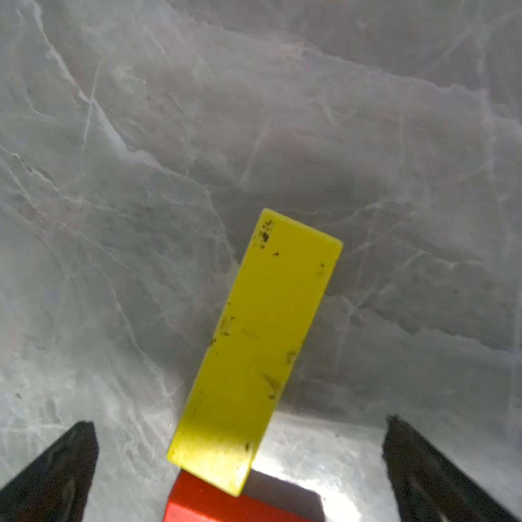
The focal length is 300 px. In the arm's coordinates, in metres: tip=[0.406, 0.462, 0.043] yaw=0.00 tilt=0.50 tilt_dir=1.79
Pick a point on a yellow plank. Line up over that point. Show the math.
Yellow plank: pixel (258, 343)
Going straight down, the gripper lands at: (232, 425)
Offset right in the picture ≈ 0.009 m
Offset up in the picture ≈ 0.026 m
Picture right, in the arm's axes = (cos(yaw), sin(yaw)) = (cos(0.00), sin(0.00)) = (1.000, 0.000)
Picture up, in the arm's axes = (-sin(yaw), cos(yaw)) = (0.000, 1.000)
Move = offset right × picture right + offset up × picture up = 0.009 × (1.000, 0.000) + 0.026 × (0.000, 1.000) = (0.009, 0.026) m
New position = tip + move = (0.406, 0.462) + (0.009, 0.026) = (0.415, 0.488) m
Length of the move = √(0.009² + 0.026²) = 0.028 m
Lined up before the move (within 0.02 m)? 0.028 ≥ 0.02, so no
